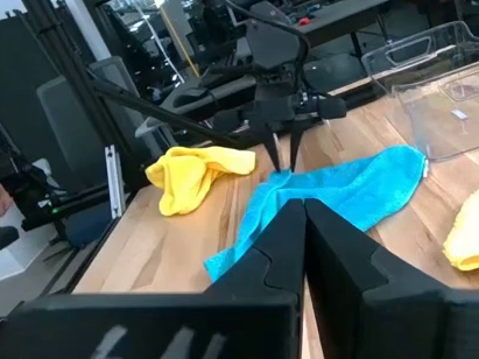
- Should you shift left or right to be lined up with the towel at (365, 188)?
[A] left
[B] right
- B
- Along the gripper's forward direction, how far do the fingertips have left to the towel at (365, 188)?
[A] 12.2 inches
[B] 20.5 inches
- A
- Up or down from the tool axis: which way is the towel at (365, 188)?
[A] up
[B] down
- B
